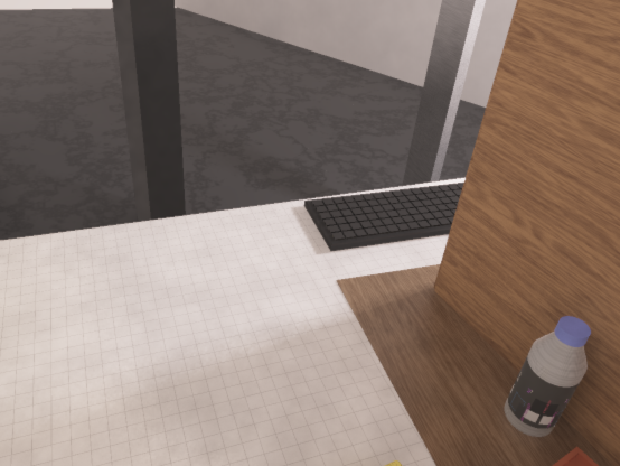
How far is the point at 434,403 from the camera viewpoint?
2.096 feet

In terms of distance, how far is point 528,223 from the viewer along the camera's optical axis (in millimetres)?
621

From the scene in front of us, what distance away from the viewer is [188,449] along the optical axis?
0.565m

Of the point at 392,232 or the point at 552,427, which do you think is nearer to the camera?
the point at 552,427

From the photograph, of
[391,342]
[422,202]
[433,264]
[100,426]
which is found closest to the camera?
[100,426]

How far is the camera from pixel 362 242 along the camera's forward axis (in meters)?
0.863

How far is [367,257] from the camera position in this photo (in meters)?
0.851

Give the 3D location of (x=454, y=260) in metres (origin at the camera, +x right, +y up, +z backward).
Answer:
(0.195, -0.037, -0.745)

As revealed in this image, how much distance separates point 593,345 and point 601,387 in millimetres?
45

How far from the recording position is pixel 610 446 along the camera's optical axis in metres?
0.593

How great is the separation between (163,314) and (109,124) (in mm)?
2209

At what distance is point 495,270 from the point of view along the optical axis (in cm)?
68.3

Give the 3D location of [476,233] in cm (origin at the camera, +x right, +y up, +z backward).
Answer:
(20.9, -0.1, -69.7)

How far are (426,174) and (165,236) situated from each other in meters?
1.237

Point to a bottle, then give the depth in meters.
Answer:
(548, 378), 0.566 meters

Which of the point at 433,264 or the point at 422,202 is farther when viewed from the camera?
the point at 422,202

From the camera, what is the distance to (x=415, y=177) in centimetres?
196.4

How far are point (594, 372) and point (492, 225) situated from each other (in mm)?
193
